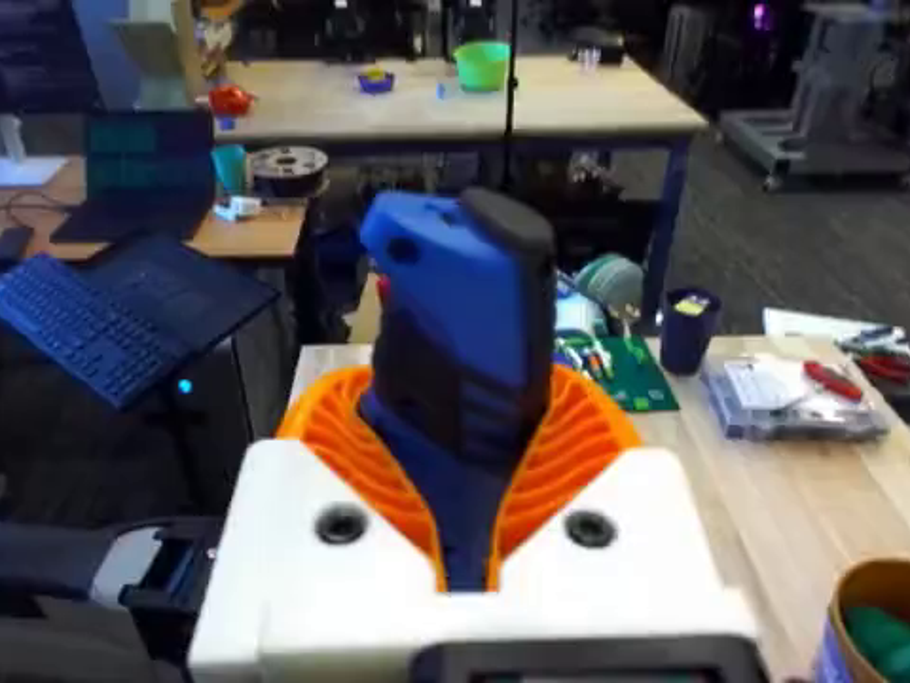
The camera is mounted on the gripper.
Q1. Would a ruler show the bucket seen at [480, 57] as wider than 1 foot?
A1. no

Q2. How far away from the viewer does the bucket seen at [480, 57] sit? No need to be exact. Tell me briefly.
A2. Close to 8 feet.

